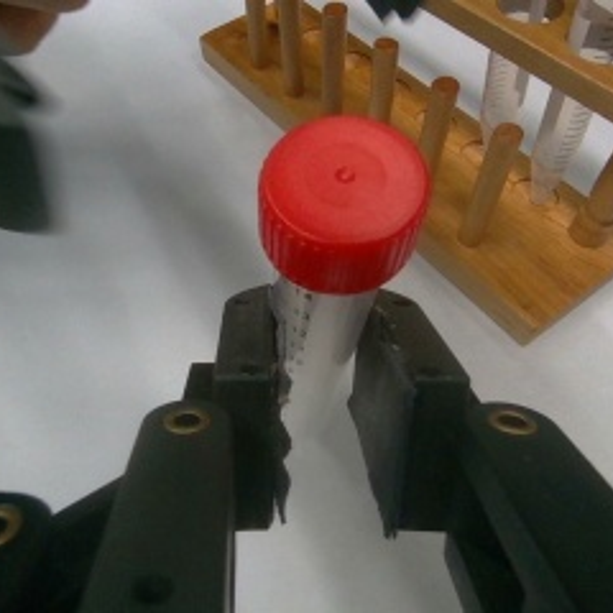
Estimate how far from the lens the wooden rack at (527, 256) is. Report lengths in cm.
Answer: 22.1 cm
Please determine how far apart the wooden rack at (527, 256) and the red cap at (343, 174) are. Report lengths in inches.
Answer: 7.6 in
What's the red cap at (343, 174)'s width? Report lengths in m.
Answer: 0.016 m
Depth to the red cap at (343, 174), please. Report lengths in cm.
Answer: 5.4 cm
